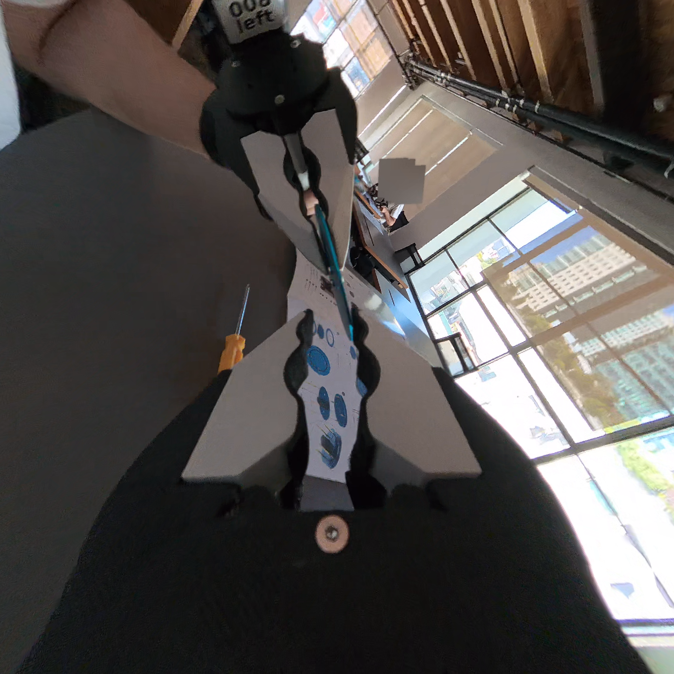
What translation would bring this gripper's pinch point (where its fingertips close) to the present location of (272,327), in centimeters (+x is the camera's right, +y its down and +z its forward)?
(-6.8, 0.3, 15.1)

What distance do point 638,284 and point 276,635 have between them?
4.321 m

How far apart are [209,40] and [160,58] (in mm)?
4076

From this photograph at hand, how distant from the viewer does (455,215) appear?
485.0 centimetres

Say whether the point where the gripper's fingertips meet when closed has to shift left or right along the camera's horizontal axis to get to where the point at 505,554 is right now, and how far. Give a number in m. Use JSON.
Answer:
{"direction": "right", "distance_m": 0.030}

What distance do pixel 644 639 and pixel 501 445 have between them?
3099 mm

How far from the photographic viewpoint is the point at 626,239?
3.126 meters

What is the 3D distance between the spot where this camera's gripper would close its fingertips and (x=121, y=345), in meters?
0.141

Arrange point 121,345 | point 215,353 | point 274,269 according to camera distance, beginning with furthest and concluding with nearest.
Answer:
point 274,269 > point 215,353 > point 121,345

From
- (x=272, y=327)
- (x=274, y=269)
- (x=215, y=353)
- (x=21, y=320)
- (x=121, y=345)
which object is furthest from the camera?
(x=274, y=269)

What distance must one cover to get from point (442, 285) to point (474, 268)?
553 millimetres

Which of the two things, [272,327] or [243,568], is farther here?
[272,327]

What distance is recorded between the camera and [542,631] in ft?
0.131

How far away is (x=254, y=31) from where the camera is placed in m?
0.177

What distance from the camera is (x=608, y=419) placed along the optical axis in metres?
2.682

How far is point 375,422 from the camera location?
7.6 centimetres

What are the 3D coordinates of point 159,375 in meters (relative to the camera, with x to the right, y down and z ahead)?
(-0.119, 0.026, 0.189)

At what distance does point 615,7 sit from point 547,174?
73.33 inches

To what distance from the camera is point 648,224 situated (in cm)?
288.1

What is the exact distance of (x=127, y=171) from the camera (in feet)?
0.859

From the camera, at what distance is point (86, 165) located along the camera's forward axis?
0.756 ft

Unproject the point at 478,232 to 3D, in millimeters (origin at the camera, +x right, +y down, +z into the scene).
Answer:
(2401, -1769, 4805)

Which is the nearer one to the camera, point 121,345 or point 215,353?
point 121,345

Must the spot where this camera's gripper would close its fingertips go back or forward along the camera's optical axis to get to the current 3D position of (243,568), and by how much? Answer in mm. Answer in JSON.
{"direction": "back", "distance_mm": 107}

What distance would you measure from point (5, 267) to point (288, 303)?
0.229 m

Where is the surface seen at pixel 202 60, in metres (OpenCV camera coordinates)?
(-1.529, -3.143, 3.211)

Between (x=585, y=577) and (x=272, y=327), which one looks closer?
(x=585, y=577)
